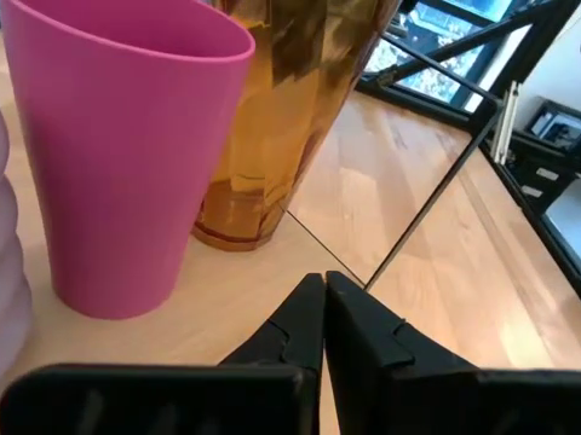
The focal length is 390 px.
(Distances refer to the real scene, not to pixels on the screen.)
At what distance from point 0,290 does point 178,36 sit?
0.116 metres

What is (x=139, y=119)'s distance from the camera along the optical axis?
0.113m

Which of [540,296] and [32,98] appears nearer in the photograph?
[32,98]

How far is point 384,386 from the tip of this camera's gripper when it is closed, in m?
0.053

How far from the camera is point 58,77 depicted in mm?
104

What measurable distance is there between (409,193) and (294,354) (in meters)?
0.438

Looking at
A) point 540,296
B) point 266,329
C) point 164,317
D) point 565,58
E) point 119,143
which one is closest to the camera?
point 266,329

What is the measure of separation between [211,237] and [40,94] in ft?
0.461

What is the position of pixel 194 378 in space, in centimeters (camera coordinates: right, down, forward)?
(-0.8, 1.4, 3.4)

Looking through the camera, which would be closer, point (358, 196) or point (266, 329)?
point (266, 329)

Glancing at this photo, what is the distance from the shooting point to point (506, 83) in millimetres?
709

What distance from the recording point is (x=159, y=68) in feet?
0.339

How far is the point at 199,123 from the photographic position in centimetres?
12.3

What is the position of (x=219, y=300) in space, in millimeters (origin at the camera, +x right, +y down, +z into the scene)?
(-38, 44, 209)

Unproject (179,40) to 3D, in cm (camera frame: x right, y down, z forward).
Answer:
(-4.6, -7.4, 16.4)

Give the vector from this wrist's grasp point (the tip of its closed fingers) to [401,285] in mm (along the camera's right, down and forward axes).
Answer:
(84, 38, 222)

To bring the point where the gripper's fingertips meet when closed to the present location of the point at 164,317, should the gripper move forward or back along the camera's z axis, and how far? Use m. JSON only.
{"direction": "forward", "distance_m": 0.081}

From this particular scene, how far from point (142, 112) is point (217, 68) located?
25 millimetres

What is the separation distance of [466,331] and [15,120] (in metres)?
0.410

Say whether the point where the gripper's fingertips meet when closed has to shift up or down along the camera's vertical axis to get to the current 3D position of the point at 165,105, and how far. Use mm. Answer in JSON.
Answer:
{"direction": "up", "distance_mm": 52}

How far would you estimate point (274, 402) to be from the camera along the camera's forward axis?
0.035 m

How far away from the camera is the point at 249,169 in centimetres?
20.7

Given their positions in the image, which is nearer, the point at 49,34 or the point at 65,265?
the point at 49,34

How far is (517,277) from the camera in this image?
0.412 metres

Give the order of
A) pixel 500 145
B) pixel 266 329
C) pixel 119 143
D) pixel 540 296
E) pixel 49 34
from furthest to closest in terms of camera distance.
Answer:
pixel 500 145 → pixel 540 296 → pixel 119 143 → pixel 49 34 → pixel 266 329

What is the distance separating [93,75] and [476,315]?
337 mm

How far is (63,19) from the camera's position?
0.135m
